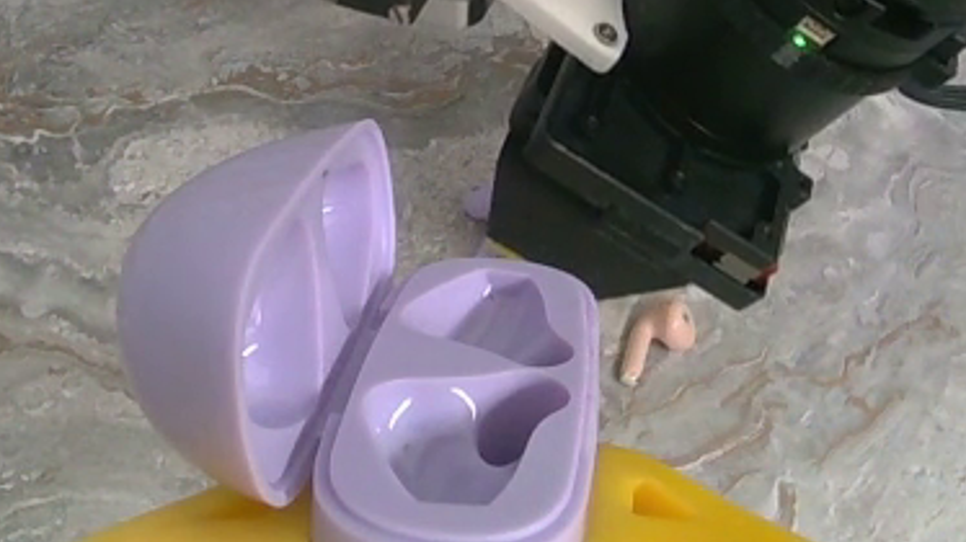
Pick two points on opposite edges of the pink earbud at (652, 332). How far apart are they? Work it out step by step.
True size ≈ 2.7 cm
Endpoints: (617, 356), (688, 309)
Apparent size = √((688 - 617)² + (356 - 309)²) = 85 px
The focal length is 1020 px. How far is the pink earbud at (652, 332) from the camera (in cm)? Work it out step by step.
Depth = focal length · true size / apparent size = 1020 · 2.7 / 85 = 32.4 cm
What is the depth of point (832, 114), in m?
0.22
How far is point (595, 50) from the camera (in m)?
0.22
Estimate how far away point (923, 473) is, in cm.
31.0
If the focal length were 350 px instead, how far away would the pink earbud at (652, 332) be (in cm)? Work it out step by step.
Depth = focal length · true size / apparent size = 350 · 2.7 / 85 = 11.1 cm
